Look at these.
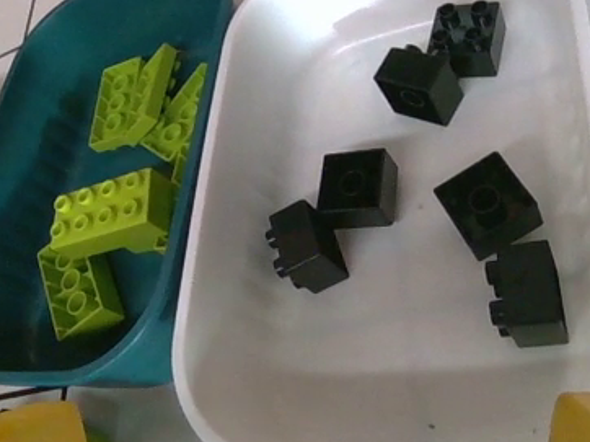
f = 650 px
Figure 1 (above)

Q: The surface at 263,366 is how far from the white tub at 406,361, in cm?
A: around 6.5 cm
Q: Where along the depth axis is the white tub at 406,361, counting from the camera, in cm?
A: around 27.5 cm
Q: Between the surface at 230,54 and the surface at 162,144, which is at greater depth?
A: the surface at 162,144
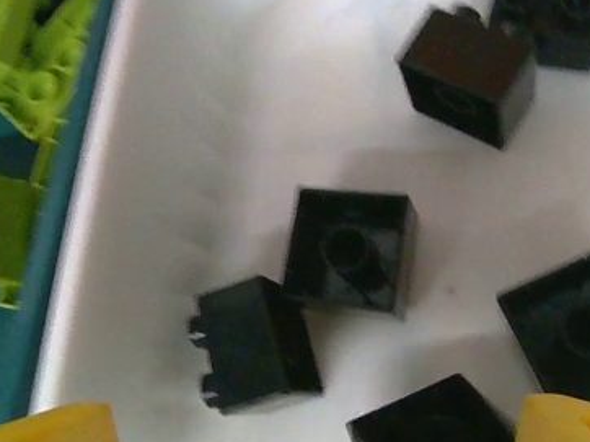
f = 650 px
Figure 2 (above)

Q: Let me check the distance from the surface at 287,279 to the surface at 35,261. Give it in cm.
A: around 6.3 cm
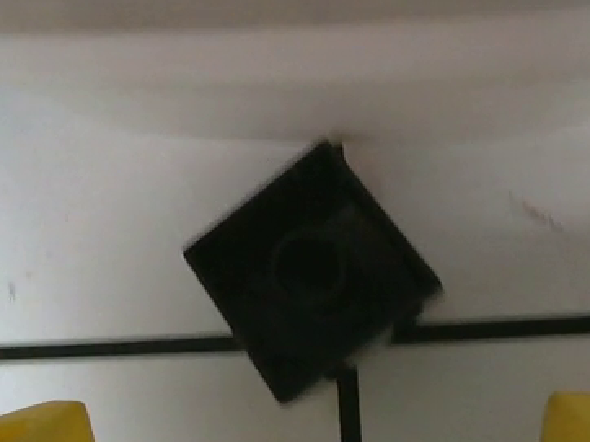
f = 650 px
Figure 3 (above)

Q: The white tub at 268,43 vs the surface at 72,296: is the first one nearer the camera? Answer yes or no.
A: yes
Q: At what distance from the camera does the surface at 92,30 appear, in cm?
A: around 14.8 cm
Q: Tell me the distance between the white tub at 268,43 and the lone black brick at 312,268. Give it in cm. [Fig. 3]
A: around 4.7 cm
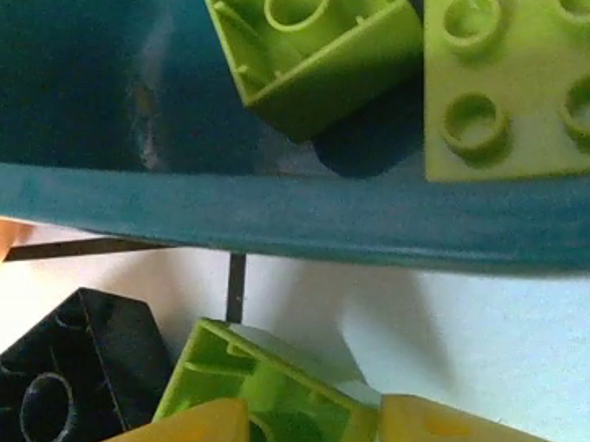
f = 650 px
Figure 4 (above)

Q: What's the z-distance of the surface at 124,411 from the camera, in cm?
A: around 10.7 cm
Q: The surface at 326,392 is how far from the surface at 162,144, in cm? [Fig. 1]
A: around 18.5 cm
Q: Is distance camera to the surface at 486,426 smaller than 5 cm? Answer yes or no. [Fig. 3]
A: no
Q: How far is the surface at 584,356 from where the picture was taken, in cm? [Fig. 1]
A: around 24.2 cm
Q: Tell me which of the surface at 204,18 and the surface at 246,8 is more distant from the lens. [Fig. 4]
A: the surface at 204,18
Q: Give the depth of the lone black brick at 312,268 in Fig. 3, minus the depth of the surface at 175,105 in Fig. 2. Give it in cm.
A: -7.7 cm
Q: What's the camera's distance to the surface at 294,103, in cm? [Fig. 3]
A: around 12.9 cm
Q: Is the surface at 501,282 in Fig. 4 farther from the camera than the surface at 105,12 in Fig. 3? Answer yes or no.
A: no
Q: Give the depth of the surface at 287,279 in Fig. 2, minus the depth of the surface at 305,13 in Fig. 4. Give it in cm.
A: 5.8 cm
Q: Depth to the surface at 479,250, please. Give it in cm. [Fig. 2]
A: around 18.3 cm
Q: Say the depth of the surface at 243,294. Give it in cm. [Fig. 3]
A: around 10.7 cm
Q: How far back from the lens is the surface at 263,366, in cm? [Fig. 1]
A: around 29.4 cm
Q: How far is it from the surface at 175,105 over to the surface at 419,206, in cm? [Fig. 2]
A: around 7.7 cm
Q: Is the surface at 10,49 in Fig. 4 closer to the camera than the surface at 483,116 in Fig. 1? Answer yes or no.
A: yes
